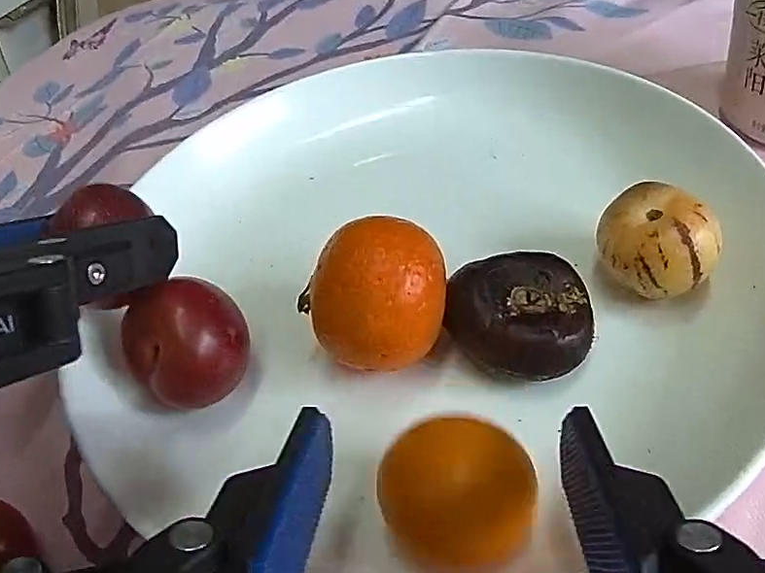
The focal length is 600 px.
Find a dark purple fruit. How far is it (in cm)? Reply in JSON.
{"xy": [520, 315], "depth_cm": 16.9}
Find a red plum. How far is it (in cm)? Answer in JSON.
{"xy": [185, 329], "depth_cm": 15.6}
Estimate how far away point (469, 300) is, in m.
0.174
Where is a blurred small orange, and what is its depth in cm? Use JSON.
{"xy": [457, 494], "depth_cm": 11.9}
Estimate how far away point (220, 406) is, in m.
0.178
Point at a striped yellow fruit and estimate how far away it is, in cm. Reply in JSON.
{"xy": [659, 239], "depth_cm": 17.4}
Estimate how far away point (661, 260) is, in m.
0.173
